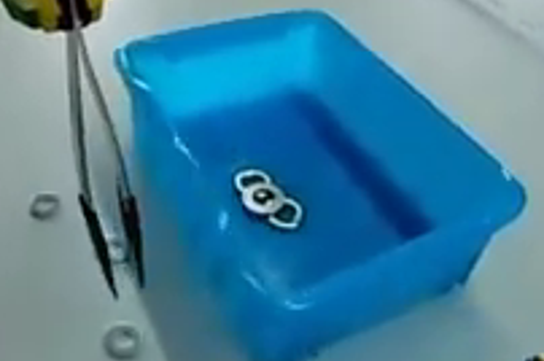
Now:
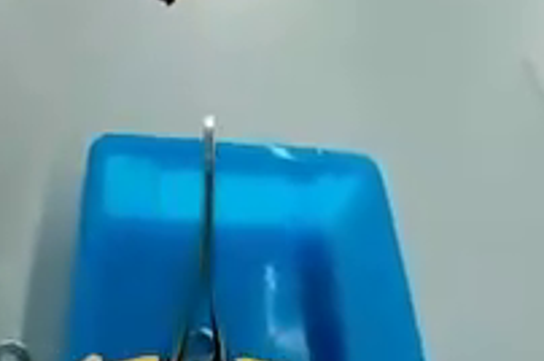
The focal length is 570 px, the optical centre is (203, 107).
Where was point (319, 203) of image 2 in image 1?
[294, 57]
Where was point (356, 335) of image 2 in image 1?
[368, 131]
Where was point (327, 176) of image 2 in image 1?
[292, 29]
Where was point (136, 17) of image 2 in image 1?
hidden
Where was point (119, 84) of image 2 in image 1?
[94, 52]
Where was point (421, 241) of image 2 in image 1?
hidden
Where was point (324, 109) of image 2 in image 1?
hidden
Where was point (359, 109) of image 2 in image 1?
hidden
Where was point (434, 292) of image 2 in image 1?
hidden
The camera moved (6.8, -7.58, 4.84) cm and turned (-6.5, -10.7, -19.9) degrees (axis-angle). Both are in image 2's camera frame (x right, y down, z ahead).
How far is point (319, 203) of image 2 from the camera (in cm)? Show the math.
Match in image 1: (294, 57)
Lens distortion: small
Without the rotation = (294, 57) rotated by (6.5, 10.7, 19.9) degrees = (432, 43)
Shift in y = 43 - 203 = -160 px
Pixels from centre = 43 - 107 = -64 px
Depth = (focal length * move down - pixels from centre * move ahead) / shift = (570 * (-7.58) - (-64) * 4.84) / (-160) = (-4320.6 - (-309.76)) / (-160) = -4010.84 / (-160) = 25.1 cm
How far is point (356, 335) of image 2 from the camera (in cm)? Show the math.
Match in image 1: (368, 131)
Lens distortion: too large to triangulate
Estimated depth: about 21.7 cm
